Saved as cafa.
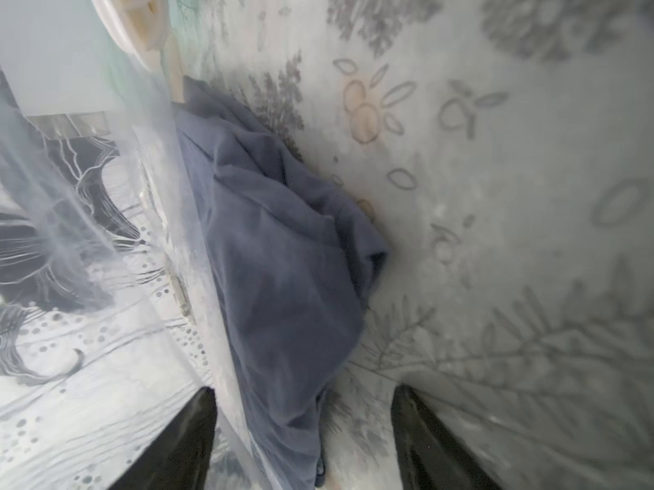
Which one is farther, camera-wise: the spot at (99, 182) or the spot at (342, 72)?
spot at (99, 182)
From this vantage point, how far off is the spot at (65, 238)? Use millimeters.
546
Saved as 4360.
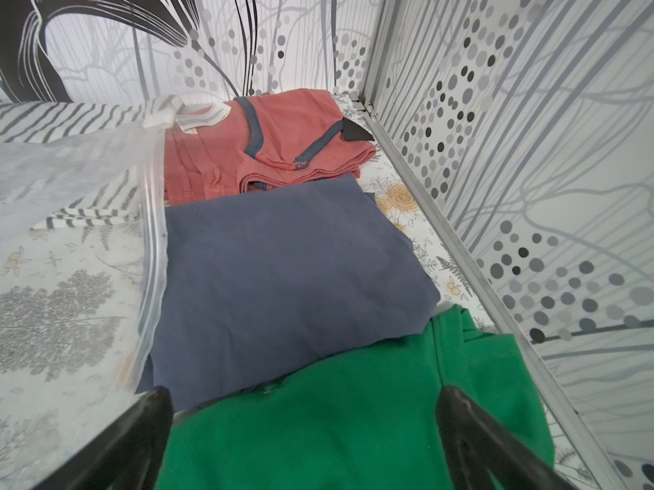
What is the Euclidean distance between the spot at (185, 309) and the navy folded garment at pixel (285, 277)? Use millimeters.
82
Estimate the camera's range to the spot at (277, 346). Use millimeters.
208
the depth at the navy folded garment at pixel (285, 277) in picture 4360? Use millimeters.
234
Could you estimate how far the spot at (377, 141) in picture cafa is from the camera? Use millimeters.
76
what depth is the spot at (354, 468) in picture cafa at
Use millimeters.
154
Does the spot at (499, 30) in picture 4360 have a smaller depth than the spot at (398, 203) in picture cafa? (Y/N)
N
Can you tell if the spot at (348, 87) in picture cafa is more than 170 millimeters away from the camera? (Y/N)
N
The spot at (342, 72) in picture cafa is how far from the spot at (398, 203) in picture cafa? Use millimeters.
38
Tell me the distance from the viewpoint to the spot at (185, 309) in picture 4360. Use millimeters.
208
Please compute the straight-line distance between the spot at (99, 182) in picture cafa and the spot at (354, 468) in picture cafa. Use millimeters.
720
